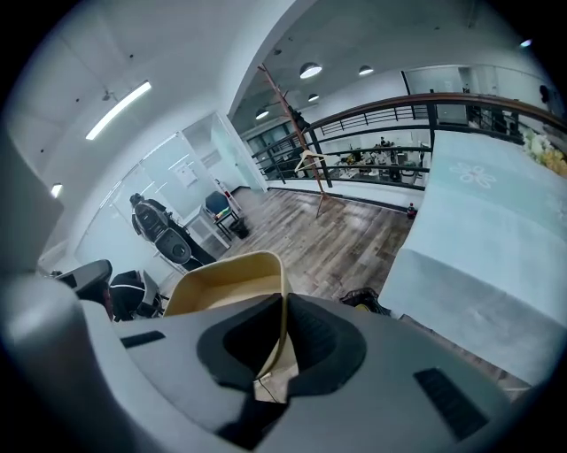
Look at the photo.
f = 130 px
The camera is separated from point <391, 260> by 84 centimetres.
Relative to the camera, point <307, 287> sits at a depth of 102 centimetres.
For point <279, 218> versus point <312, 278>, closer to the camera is point <312, 278>.
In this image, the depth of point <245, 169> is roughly 334 centimetres.
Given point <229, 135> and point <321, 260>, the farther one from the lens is point <229, 135>.
